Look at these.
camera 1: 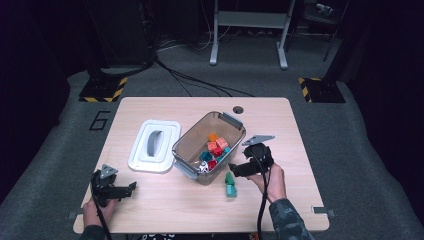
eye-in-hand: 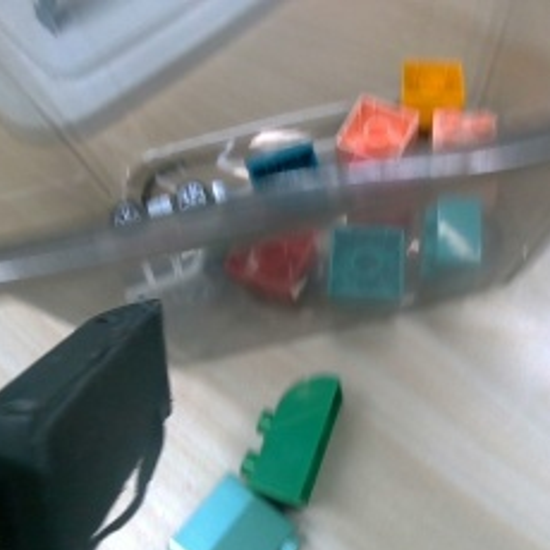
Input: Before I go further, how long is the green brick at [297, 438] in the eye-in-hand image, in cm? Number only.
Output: 4.7
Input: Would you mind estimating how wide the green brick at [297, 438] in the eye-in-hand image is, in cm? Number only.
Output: 2.7
